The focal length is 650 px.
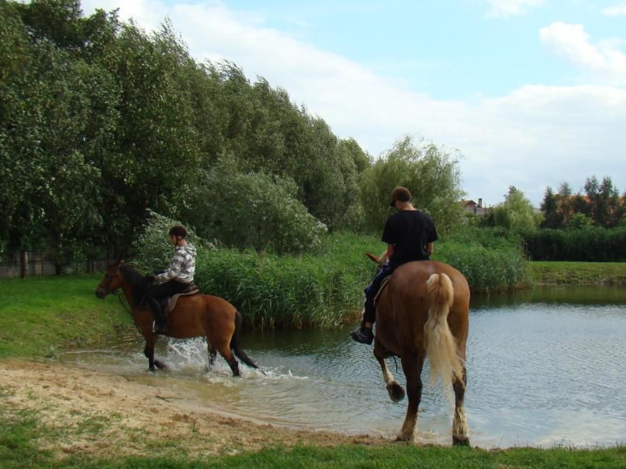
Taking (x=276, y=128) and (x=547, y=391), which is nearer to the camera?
(x=547, y=391)

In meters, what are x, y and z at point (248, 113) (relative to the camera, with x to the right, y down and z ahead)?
(-3.42, -6.44, 34.87)

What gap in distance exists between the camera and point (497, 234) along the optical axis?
1970 inches

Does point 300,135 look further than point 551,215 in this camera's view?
No

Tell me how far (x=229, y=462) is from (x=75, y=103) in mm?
20052

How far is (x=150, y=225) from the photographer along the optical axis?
72.7 ft

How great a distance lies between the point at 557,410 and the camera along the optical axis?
10.4 m

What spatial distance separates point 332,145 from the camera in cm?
4159

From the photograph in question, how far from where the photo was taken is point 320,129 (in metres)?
41.0

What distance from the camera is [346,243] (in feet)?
90.3

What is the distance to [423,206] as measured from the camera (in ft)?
132

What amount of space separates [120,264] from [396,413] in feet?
19.8

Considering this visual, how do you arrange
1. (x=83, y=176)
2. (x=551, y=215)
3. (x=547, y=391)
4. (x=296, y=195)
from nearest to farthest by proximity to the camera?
(x=547, y=391) → (x=83, y=176) → (x=296, y=195) → (x=551, y=215)

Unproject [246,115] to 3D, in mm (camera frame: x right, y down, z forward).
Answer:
(-3486, -6300, 34868)

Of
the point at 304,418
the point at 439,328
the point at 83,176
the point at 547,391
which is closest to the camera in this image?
the point at 439,328

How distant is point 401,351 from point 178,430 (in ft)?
8.69

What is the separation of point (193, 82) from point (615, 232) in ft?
108

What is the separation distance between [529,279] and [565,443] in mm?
27555

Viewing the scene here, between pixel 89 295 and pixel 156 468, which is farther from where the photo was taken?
pixel 89 295

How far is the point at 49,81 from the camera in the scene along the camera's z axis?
22509 millimetres

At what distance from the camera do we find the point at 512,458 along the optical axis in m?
5.87

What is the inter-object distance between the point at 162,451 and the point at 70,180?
17859mm

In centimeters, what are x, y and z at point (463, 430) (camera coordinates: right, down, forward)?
(167, 217, 715)
